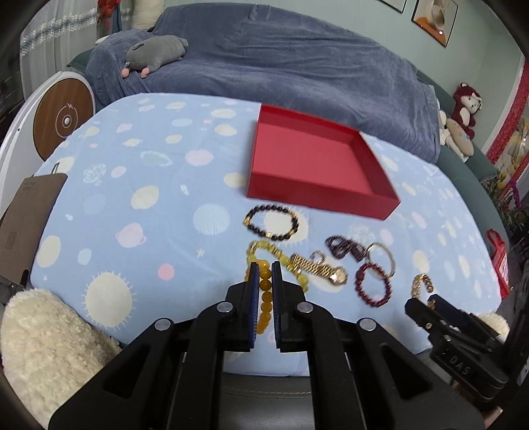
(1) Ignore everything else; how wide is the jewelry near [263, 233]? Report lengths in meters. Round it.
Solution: 0.07m
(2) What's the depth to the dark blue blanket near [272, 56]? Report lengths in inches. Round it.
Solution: 38in
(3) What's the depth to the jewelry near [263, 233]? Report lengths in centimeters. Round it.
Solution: 24cm
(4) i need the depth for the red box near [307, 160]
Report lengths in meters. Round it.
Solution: 0.37m
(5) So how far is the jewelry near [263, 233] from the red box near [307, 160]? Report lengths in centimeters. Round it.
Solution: 19cm
